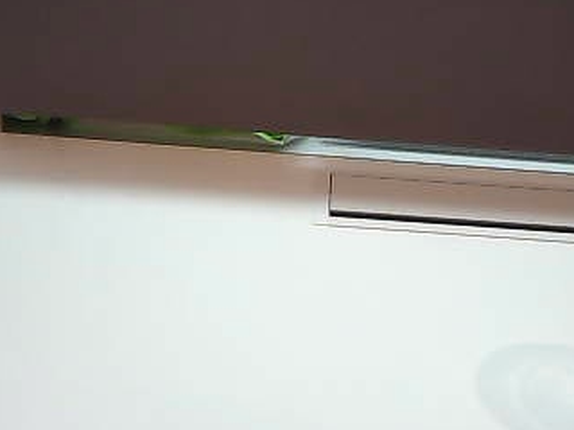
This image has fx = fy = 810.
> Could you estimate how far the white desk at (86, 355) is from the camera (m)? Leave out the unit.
0.455
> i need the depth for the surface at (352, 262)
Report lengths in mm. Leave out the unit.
567
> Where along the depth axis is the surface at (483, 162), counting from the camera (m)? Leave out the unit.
0.765
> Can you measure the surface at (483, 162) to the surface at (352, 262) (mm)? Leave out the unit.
258
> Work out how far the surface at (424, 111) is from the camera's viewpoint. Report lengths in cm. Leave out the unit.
73.6
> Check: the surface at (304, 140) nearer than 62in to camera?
yes
